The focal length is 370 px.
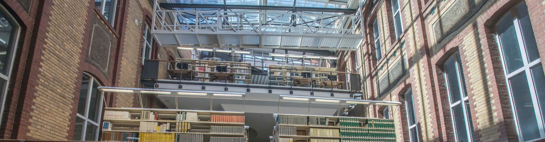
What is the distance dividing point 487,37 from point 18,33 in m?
7.94

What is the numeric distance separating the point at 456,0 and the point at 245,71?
9.40m

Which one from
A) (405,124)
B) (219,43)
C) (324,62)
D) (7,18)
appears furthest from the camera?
(324,62)

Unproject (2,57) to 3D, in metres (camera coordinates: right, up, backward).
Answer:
(-4.18, 0.21, -5.73)

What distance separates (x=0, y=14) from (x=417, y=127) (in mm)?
8931

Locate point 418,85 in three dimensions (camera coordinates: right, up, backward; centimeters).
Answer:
(358, -34, -909)

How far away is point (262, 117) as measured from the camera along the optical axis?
45.9ft

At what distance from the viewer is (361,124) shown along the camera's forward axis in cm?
939

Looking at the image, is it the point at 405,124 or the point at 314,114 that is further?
the point at 314,114

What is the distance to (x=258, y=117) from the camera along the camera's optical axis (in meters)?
14.0

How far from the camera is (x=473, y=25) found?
6.93 meters

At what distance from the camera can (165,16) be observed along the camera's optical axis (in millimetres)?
14711

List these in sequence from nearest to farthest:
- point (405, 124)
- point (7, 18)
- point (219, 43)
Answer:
1. point (7, 18)
2. point (405, 124)
3. point (219, 43)

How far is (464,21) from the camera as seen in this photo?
7.20 meters

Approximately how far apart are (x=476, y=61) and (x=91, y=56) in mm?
7955

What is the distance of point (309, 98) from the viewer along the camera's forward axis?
901 centimetres

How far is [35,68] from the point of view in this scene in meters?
6.14

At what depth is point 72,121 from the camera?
7371 millimetres

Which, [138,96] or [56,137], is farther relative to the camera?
[138,96]

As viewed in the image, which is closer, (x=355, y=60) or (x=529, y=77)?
(x=529, y=77)

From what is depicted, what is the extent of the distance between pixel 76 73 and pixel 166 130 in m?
2.19

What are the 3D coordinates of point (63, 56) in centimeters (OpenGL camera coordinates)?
(-396, 28, -701)

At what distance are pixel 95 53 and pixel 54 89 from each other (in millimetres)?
1914
